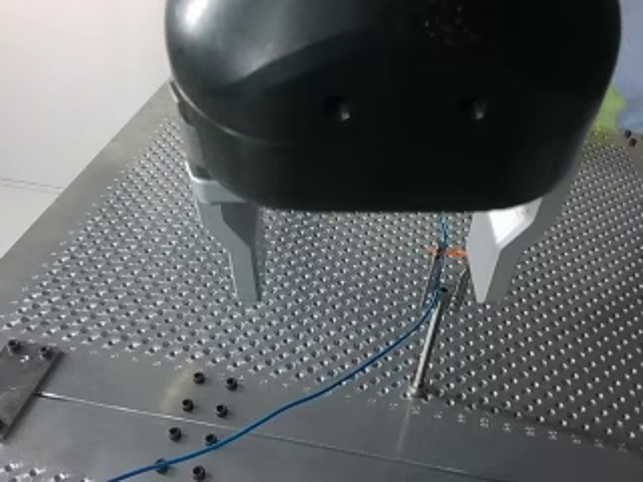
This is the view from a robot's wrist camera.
Query: Guess how far the spot at pixel (45,65) is from the lens. (Unit: meters)
Result: 1.678 m
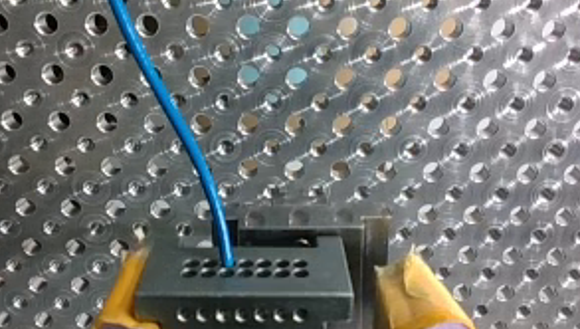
Query: Guess how far the spot at pixel (381,46) is from the lens. (Unit: meters)
Result: 0.243 m
